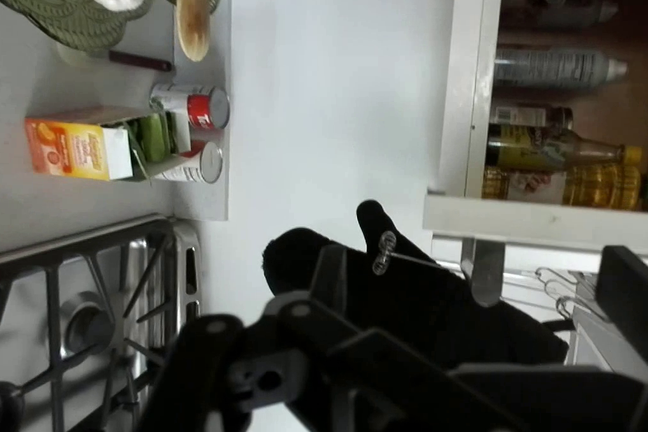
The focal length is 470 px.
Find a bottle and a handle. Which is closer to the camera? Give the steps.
Bottle: at (557, 67), depth ≈ 62.7 cm
Handle: at (130, 59), depth ≈ 72.8 cm
Compare the depths: 62.7 < 72.8
Closer: bottle
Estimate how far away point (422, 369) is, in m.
0.09
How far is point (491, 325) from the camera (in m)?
0.50
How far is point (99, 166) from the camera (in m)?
0.56
